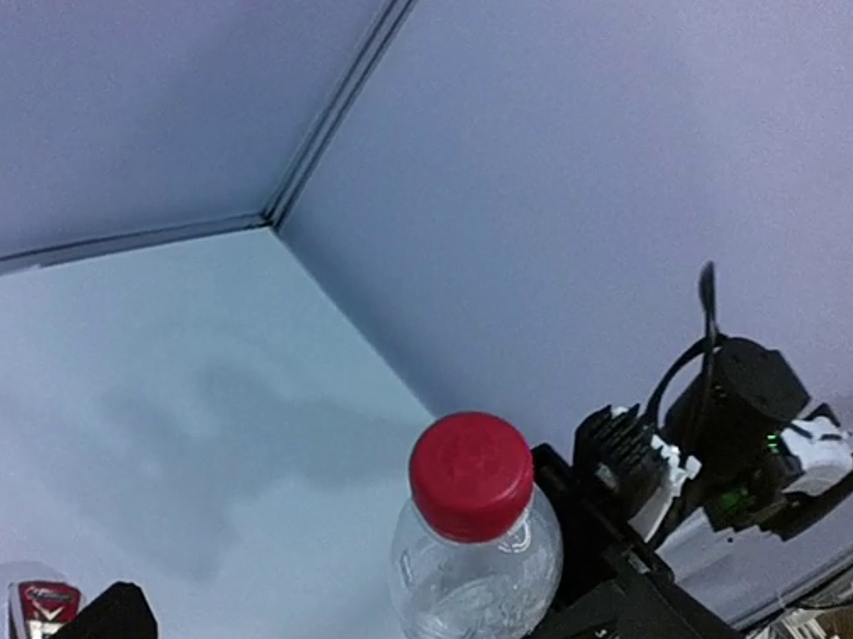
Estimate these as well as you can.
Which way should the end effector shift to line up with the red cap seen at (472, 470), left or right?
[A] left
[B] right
[B] right
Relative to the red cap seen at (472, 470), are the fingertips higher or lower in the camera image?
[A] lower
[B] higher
[A] lower
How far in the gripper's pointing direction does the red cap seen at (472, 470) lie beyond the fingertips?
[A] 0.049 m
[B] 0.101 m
[A] 0.049 m
